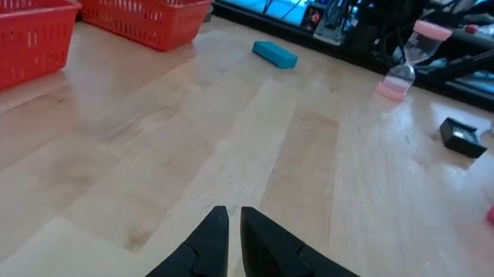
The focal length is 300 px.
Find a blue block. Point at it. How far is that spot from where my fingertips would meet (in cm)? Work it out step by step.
Where the fingertips would meet: pixel (233, 216), depth ≈ 11.0 cm
Blue block: pixel (278, 56), depth ≈ 41.6 cm
Ahead = object depth - fingertip depth = 41.6 - 11.0 = 30.6 cm
Right of the fingertips ≈ 9.1 cm
Down from the fingertips ≈ -17.2 cm
Straight-line distance = sqrt(ahead^2 + right^2 + down^2) = sqrt(30.6^2 + 9.1^2 + (-17.2)^2) = 36.3 cm
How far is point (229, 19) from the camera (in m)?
0.580
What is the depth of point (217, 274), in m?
0.061
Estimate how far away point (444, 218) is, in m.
0.228
